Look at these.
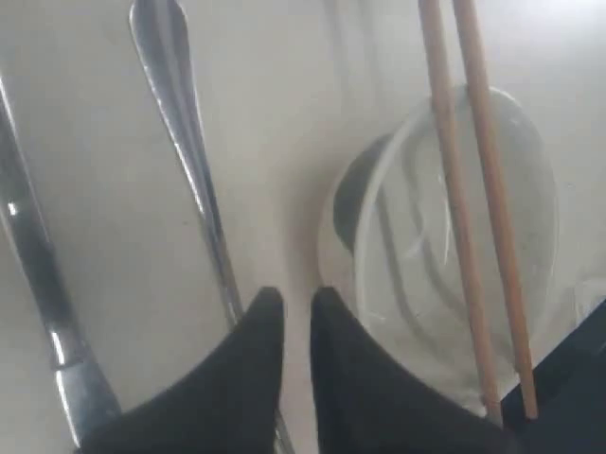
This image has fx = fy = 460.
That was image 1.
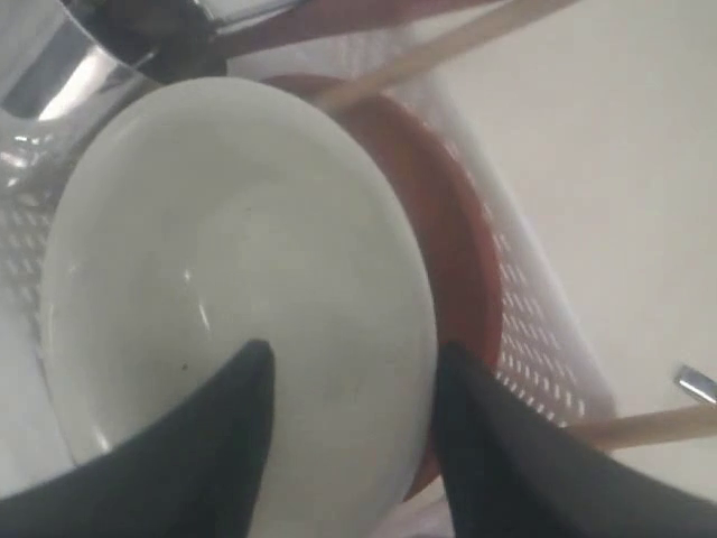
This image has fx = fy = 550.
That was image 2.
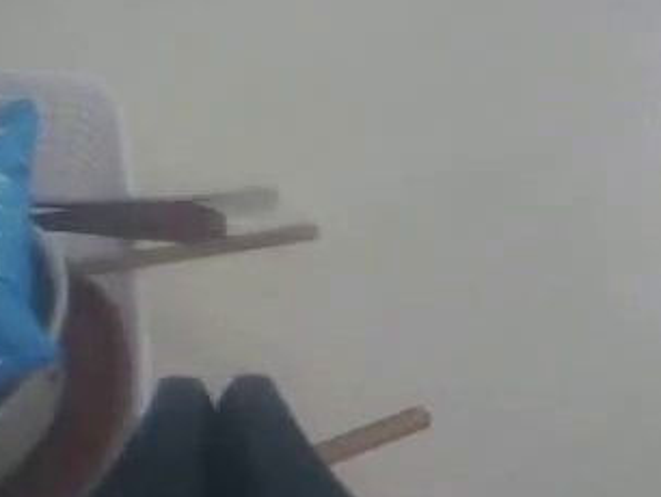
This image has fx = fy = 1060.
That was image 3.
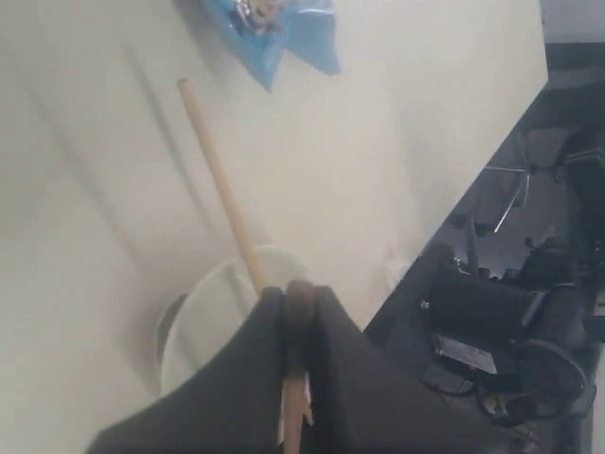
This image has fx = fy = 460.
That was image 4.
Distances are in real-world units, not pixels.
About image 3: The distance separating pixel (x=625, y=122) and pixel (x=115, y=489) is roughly 60.9 centimeters.
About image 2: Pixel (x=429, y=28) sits 23.5 centimeters from the camera.
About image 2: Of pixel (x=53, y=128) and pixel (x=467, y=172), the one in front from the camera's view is pixel (x=53, y=128).
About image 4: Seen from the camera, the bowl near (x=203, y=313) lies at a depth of 31.7 centimeters.
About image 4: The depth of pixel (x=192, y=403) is 6.5 centimeters.
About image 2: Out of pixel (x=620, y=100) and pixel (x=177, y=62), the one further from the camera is pixel (x=620, y=100).
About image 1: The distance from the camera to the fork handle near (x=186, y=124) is 16.3 centimeters.
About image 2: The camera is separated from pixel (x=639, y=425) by 22.9 centimeters.
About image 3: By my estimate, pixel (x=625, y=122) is 65.9 centimeters from the camera.
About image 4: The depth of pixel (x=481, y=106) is 60.1 centimeters.
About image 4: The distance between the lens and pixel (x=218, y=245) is 32.3 centimeters.
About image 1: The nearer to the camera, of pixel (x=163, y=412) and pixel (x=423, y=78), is pixel (x=163, y=412).
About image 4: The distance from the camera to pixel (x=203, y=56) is 30.1 centimeters.
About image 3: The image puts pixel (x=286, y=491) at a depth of 9.1 centimeters.
